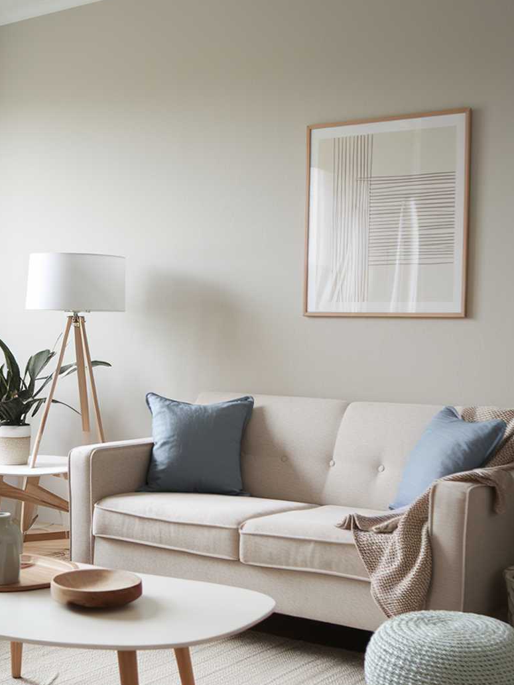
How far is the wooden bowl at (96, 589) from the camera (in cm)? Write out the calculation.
Edges: (50, 588), (142, 588)
Actual size ~ 22.9 cm
Size in the image = 142 - 50 = 92 px
Focal length ~ 940 px
Distance = focal length * actual size / size in the image = 940 * 22.9 / 92 = 234.0 cm
